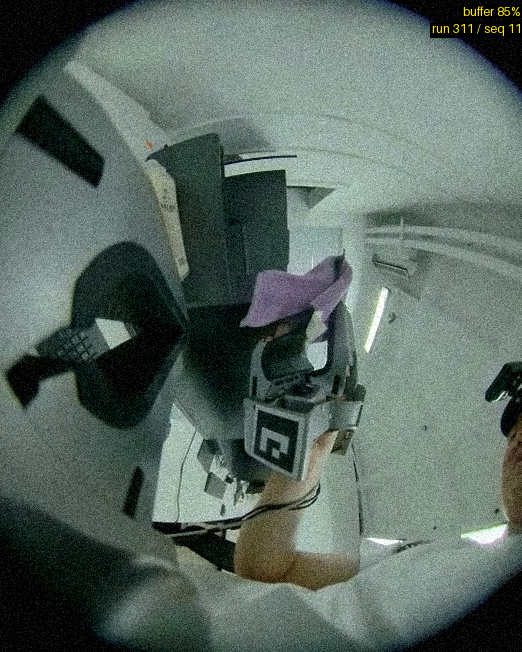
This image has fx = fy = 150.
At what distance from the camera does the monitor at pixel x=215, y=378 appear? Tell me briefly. 0.308 m, roughly.
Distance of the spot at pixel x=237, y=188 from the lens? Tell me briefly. 0.414 m from the camera.
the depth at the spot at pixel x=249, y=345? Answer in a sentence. It's 0.263 m away.
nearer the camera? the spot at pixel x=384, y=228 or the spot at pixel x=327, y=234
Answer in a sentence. It looks like the spot at pixel x=384, y=228 is nearer.
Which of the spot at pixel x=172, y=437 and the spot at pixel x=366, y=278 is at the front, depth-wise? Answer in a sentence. The spot at pixel x=172, y=437 sits closer.
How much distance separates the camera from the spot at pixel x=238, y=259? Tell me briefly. Maybe 0.501 m.
